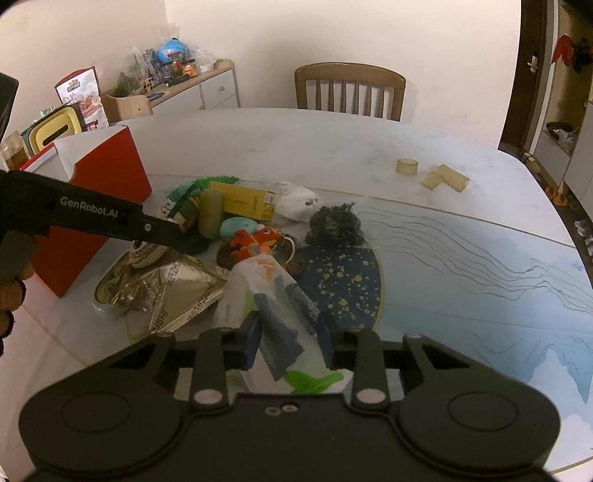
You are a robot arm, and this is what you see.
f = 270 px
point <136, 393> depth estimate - 5 centimetres
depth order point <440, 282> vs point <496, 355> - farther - point <440, 282>
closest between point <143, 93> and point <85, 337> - point <85, 337>
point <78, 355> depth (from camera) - 19 centimetres
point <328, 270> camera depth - 24 centimetres
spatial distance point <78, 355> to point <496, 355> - 37 centimetres
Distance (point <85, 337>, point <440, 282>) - 34 centimetres
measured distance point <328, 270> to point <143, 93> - 109 centimetres
